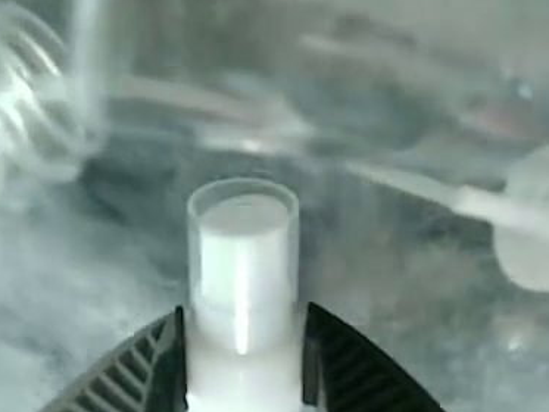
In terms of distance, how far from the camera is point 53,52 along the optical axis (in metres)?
0.106

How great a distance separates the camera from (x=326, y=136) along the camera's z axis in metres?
0.117

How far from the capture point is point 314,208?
12.5 centimetres

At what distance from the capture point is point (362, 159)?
0.120 metres

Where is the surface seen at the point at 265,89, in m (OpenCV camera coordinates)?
(-0.001, -0.019, 0.112)

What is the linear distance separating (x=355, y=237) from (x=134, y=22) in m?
0.057

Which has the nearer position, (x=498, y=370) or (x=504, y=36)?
(x=504, y=36)

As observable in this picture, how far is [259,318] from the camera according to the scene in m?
0.115

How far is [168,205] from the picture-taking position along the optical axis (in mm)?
123

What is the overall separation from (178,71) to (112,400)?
2.12 inches

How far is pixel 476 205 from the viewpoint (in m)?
0.123

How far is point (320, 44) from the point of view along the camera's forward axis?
0.108 metres

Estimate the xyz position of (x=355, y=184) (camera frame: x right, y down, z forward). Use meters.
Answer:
(0.015, -0.004, 0.123)

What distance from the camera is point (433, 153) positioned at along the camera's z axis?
12.0cm

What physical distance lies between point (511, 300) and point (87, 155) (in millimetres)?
92

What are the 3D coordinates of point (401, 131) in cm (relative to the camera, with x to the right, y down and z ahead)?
(2.2, -1.3, 11.8)

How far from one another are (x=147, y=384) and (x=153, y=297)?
3.0 centimetres

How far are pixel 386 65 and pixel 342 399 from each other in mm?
55

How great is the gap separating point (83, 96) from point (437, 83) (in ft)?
0.193

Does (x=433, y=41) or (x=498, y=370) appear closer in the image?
(x=433, y=41)
